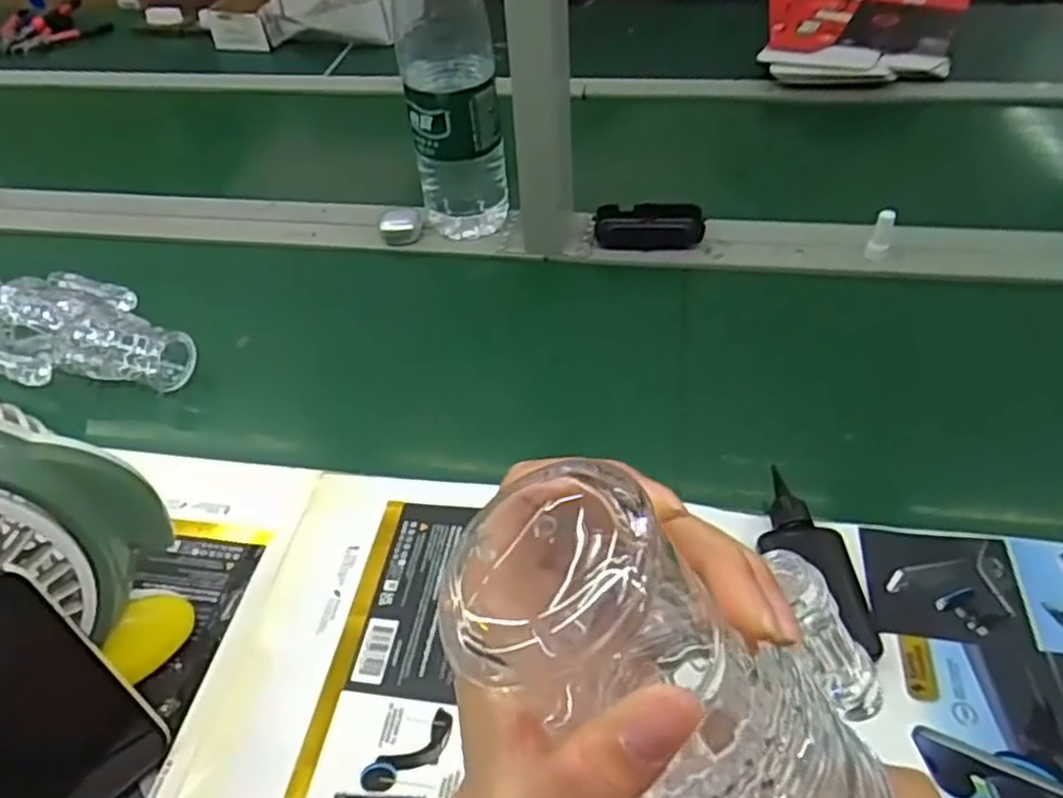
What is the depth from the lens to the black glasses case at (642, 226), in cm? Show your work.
Edges: (594, 226), (704, 226)
Physical size parallel to the image plane ~ 11.6 cm
Size in pixels = 704 - 594 = 110 px
Focal length ~ 760 px
Distance from the camera = focal length * physical size / size in pixels = 760 * 11.6 / 110 = 80.1 cm
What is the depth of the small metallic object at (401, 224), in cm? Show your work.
Edges: (378, 226), (423, 226)
Physical size parallel to the image plane ~ 4.8 cm
Size in pixels = 423 - 378 = 45 px
Distance from the camera = focal length * physical size / size in pixels = 760 * 4.8 / 45 = 81.1 cm
